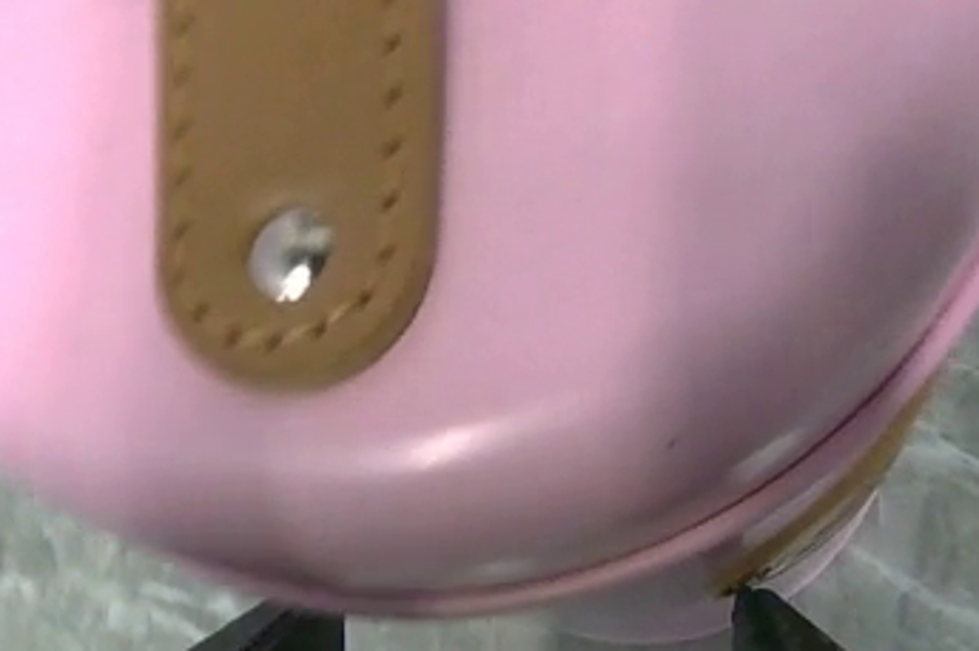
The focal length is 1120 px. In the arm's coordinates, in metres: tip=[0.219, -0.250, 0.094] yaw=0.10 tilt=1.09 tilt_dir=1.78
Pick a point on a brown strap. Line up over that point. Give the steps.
Brown strap: pixel (294, 106)
Going straight down, the gripper lands at: (535, 611)
Offset right in the image ≈ 0.006 m, after correcting for the viewing angle (in raw pixels, the point is left of the landing spot)
Offset up in the image ≈ 0.026 m
Image right, in the arm's axes = (cos(yaw), sin(yaw)) = (cos(0.10), sin(0.10)) = (0.995, 0.100)
Image up, in the arm's axes = (-sin(yaw), cos(yaw)) = (-0.100, 0.995)
Move = offset right * image right + offset up * image up = 0.006 * (0.995, 0.100) + 0.026 * (-0.100, 0.995) = (0.003, 0.026) m
Target = tip + move = (0.219, -0.250) + (0.003, 0.026) = (0.222, -0.224) m
Length of the move = sqrt(0.003^2 + 0.026^2) = 0.026 m
Lined up before the move (within 0.02 m)? 0.026 >= 0.02, so no
